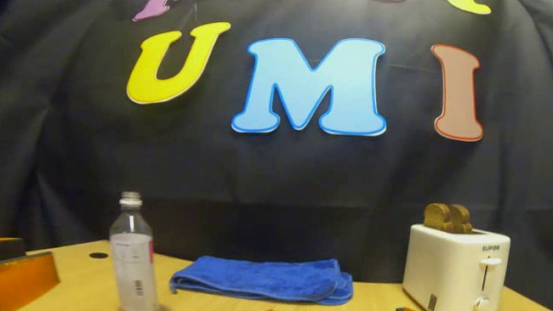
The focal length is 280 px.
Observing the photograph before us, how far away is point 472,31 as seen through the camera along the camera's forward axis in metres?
0.592

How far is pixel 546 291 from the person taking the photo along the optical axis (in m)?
0.327

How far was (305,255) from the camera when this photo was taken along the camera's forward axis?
57.1cm

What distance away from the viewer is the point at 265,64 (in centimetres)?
66.4

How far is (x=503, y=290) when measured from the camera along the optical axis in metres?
0.372

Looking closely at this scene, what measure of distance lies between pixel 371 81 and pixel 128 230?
0.599m

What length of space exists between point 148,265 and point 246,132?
0.397m

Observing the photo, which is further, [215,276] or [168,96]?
[168,96]

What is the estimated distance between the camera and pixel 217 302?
409 mm

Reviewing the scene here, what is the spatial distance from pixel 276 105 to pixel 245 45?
0.236m

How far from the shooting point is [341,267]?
54.6 centimetres

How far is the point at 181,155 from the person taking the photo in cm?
65.9

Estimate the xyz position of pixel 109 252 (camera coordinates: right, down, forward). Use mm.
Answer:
(-486, 270, 609)

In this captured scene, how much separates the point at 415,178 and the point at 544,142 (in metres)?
0.408

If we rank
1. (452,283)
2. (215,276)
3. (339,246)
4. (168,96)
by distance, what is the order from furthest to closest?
(168,96) > (339,246) > (215,276) > (452,283)

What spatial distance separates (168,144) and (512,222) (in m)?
0.920

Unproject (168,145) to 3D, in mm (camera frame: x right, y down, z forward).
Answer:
(-281, -37, 669)

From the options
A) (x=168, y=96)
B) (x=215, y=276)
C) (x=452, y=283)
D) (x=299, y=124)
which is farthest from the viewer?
(x=168, y=96)

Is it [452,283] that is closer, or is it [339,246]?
[452,283]

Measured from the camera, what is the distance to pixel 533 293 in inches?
14.10

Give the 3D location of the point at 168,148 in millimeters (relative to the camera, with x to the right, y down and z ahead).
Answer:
(-283, -30, 669)

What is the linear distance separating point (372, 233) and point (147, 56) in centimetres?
85.6

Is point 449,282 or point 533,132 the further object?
point 533,132
